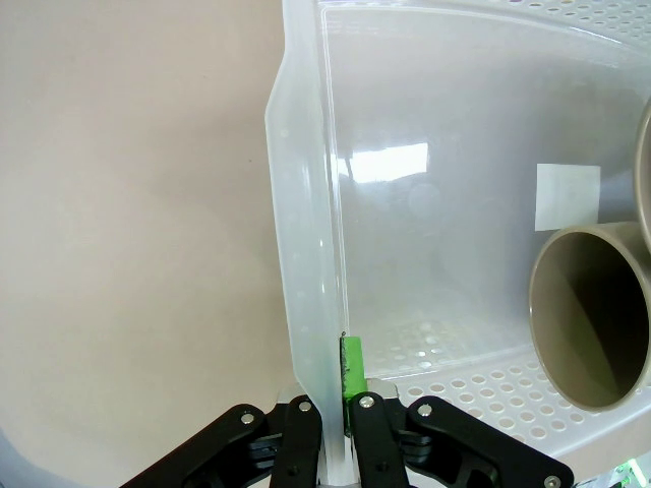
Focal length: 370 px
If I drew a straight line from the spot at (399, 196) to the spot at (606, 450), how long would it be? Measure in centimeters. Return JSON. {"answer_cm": 32.0}
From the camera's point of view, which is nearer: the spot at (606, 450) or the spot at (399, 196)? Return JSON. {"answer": "spot at (399, 196)"}
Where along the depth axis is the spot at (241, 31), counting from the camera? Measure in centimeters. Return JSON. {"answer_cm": 16.6}
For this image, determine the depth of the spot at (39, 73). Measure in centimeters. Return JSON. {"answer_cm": 17.3}
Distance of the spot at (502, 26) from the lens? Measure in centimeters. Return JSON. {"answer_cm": 15.3}
